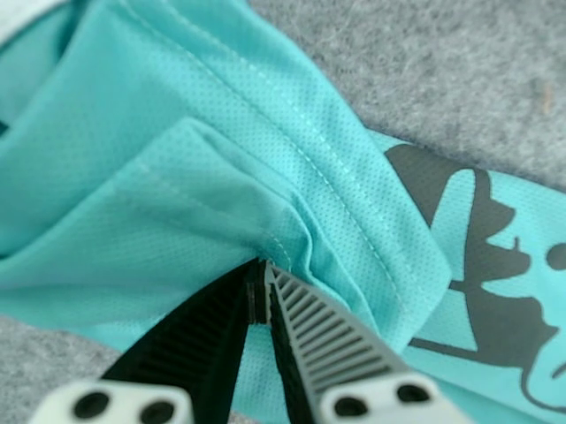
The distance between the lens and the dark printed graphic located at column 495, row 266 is 12.6 cm.
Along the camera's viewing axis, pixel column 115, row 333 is 12.8 cm out.
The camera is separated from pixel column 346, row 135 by 11.4 cm.
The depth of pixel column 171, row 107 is 11.0 cm.
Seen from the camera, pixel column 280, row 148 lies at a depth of 11.5 cm.
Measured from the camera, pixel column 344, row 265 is 12.3 cm away.
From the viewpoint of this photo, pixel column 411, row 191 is 12.1 cm away.
